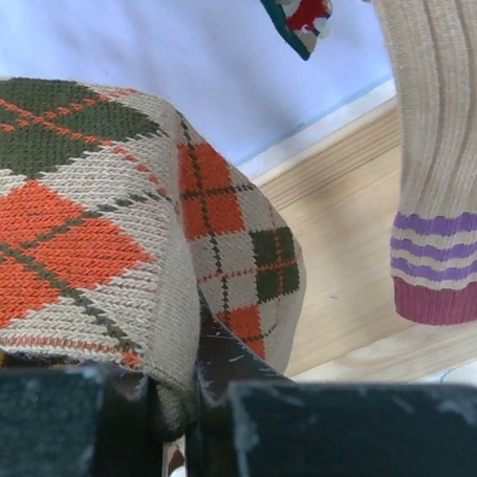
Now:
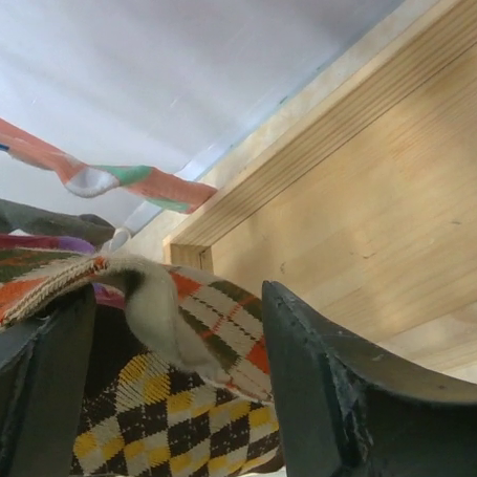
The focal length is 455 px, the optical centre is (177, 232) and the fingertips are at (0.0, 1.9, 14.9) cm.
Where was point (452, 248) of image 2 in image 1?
[331, 316]
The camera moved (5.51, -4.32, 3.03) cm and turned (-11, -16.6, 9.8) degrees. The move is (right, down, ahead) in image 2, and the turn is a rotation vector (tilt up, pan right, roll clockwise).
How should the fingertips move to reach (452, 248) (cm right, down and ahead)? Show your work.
In image 1: (331, 316)
Lens distortion: small
With the camera's turn undone = (331, 316) rotated by (11, 16.6, -9.8) degrees = (502, 190)
Shift in y = 190 - 248 = -58 px
Pixels from centre = 190 - 232 = -42 px
Depth = (focal length * move down - pixels from centre * move ahead) / shift = (455 * (-4.32) - (-42) * 3.03) / (-58) = (-1965.6 - (-127.26)) / (-58) = -1838.34 / (-58) = 31.7 cm
Right of the camera ≈ 19.4 cm
Down from the camera ≈ 1.1 cm
Offset = (right, down, depth) - fingertips = (19.4, 1.1, 31.7) - (0.0, 1.9, 14.9) = (19.4, -0.8, 16.8) cm
Would the fingertips close on that exact spot? no
